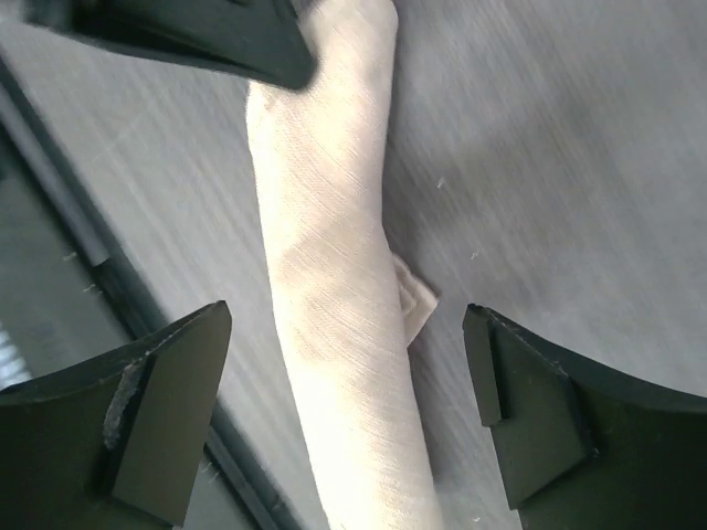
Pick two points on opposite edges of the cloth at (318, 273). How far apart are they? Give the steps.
Actual size ≈ 5.9 cm
Edge pixels: (270, 280), (401, 262)
Apparent size = √((401 - 270)² + (280 - 262)²) = 132 px
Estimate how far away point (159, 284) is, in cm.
24.8
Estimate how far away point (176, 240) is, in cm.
23.5
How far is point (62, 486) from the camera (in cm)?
6.8
